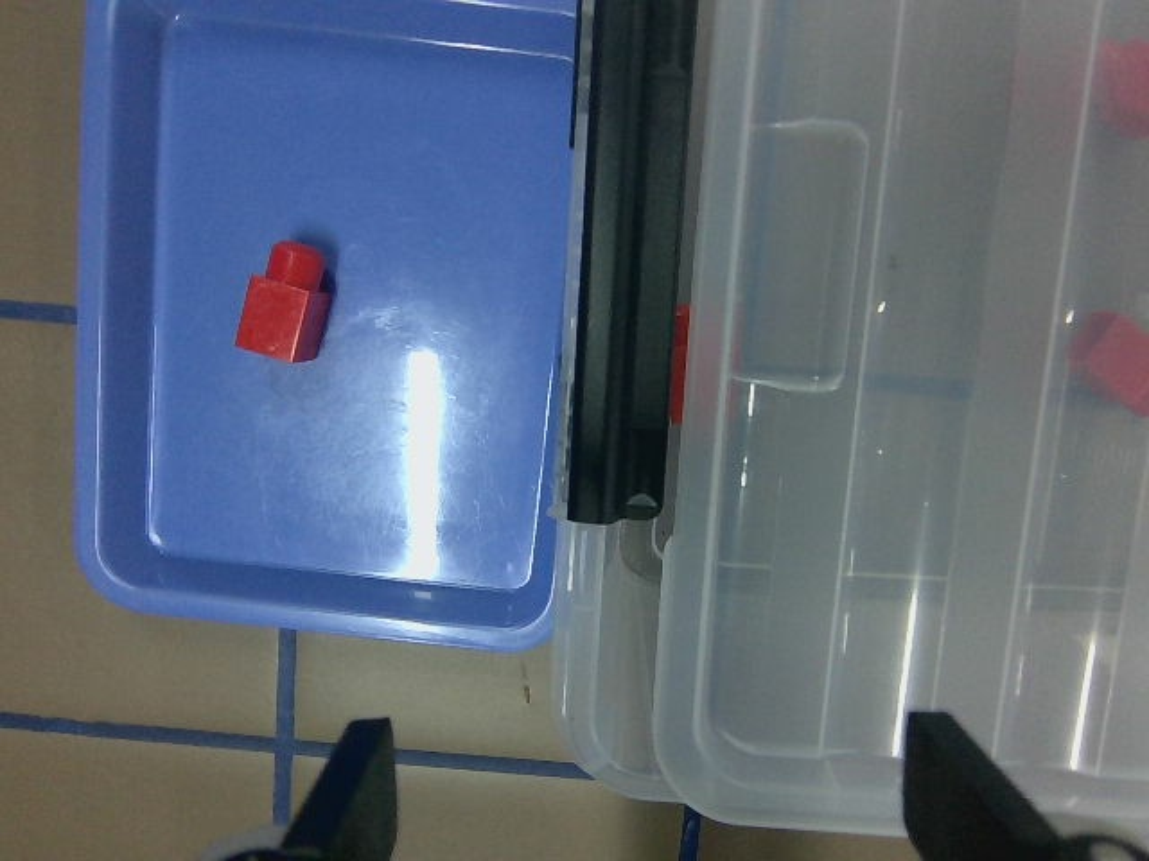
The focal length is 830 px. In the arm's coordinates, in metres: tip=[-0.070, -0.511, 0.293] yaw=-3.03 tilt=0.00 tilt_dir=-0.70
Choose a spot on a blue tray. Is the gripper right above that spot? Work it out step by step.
Blue tray: at (361, 488)
Going straight down, the gripper lands at: (619, 558)
Offset right in the picture ~ -0.135 m
Offset up in the picture ~ -0.003 m
Picture right, in the arm's axes = (cos(yaw), sin(yaw)) = (cos(-3.03), sin(-3.03)) = (-0.994, -0.111)
Picture up, in the arm's axes = (-sin(yaw), cos(yaw)) = (0.111, -0.994)
Move = offset right * picture right + offset up * picture up = -0.135 * (-0.994, -0.111) + (-0.003) * (0.111, -0.994) = (0.134, 0.018) m
Goal = tip + move = (-0.070, -0.511) + (0.134, 0.018) = (0.064, -0.493) m
Length of the move = sqrt(0.134**2 + 0.018**2) = 0.135 m
Lined up (within 0.02 m)? 0.135 >= 0.02, so no
